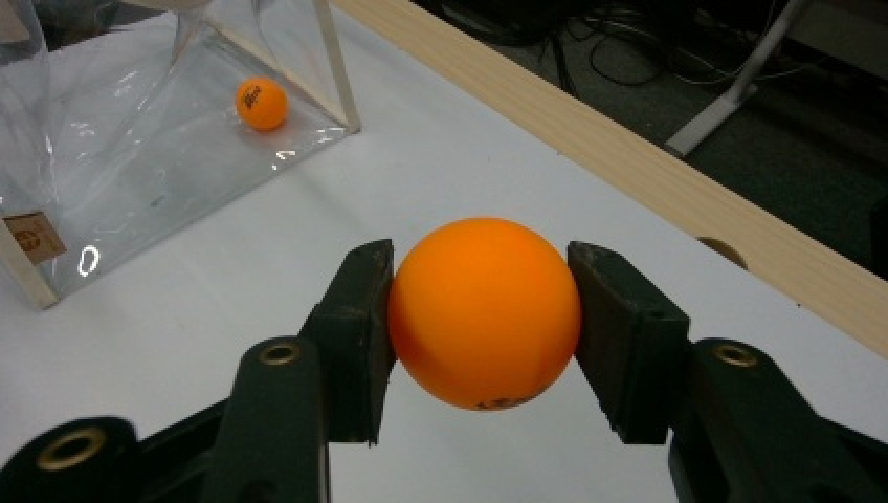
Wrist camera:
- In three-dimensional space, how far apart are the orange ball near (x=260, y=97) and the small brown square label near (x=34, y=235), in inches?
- 7 in
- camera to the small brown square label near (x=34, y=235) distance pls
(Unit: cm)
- 26 cm
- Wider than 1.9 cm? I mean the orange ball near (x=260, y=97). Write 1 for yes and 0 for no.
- 1
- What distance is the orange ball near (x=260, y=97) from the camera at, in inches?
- 14 in
